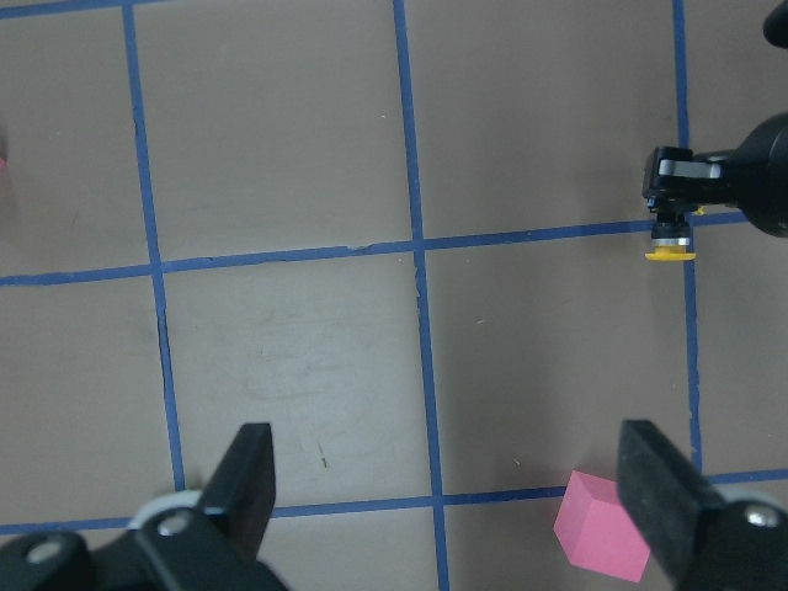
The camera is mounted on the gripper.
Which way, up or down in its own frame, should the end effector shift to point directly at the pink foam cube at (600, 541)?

Down

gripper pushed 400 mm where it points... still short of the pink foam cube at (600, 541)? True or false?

False

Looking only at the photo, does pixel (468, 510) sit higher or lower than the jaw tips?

Lower

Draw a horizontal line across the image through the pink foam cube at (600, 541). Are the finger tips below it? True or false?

False

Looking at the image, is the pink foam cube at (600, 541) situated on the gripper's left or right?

Right

